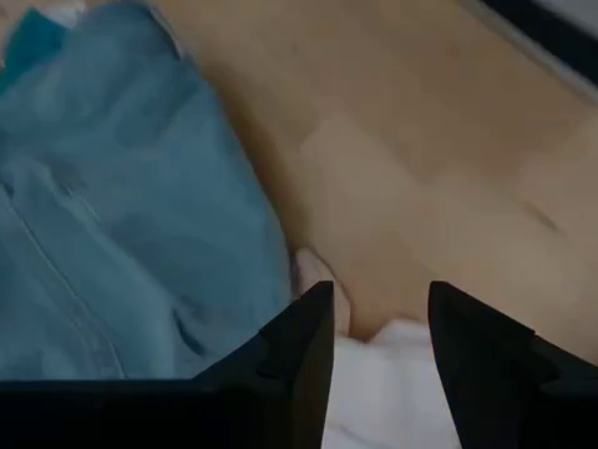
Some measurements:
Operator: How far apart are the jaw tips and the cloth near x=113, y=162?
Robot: 272 millimeters
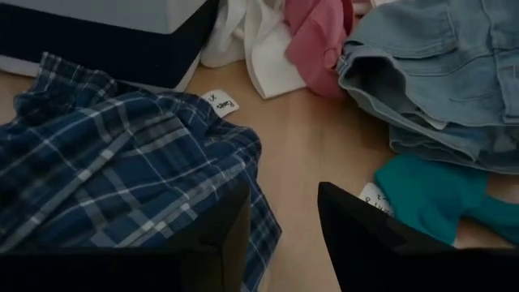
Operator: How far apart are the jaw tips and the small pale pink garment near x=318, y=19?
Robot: 264 millimeters
